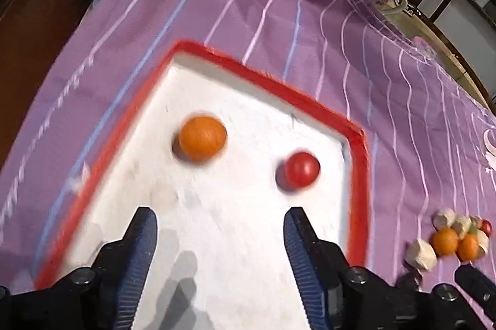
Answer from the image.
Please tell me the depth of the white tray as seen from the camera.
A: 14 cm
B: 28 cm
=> B
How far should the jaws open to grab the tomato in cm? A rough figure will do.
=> 3 cm
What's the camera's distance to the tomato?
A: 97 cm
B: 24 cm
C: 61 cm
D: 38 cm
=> B
